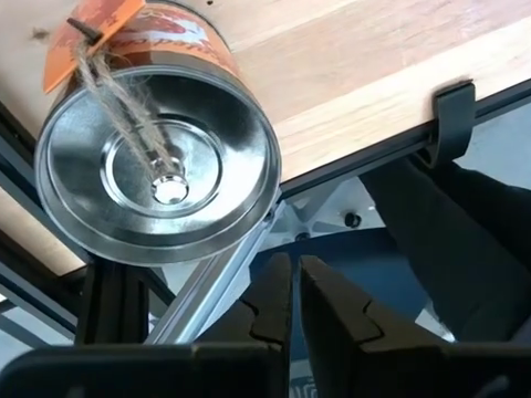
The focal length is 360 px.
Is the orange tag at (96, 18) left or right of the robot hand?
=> Left for the orange tag at (96, 18).
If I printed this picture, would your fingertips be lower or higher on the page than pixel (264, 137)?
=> The fingertips are lower in the picture.
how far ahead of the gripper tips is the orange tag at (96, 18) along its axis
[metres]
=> Approx. 0.014 m.
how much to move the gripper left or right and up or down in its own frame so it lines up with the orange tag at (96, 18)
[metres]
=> Move the gripper 0.055 m to the left and 0.070 m up.
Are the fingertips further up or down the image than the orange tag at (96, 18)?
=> The fingertips are further down in the image.
